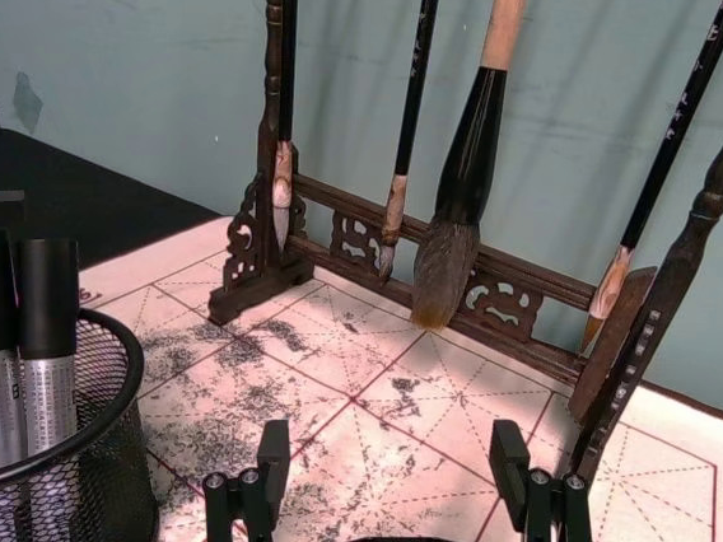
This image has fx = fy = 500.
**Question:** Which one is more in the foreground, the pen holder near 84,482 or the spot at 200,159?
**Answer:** the pen holder near 84,482

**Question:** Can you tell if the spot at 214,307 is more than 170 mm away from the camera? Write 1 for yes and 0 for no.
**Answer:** 1

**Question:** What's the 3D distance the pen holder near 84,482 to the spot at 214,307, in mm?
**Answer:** roughly 201 mm

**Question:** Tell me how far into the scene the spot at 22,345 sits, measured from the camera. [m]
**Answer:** roughly 0.173 m

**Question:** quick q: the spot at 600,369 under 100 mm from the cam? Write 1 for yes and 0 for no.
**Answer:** 0

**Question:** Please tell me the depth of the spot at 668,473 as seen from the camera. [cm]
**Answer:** roughly 29.0 cm

